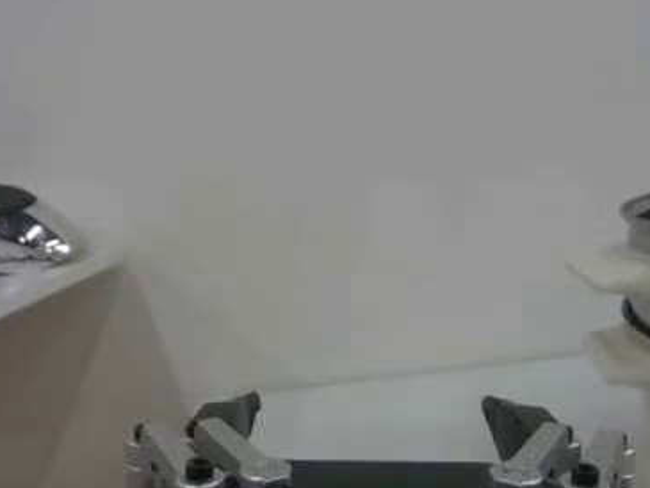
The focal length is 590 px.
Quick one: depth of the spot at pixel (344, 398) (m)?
about 0.691 metres

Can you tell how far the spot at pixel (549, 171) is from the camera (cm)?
about 67.7 centimetres

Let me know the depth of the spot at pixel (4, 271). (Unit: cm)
about 65.6 centimetres

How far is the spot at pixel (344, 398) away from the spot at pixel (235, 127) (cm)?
about 34.9 centimetres

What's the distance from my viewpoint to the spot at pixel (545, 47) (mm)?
about 659 millimetres

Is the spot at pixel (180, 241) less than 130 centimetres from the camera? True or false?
true

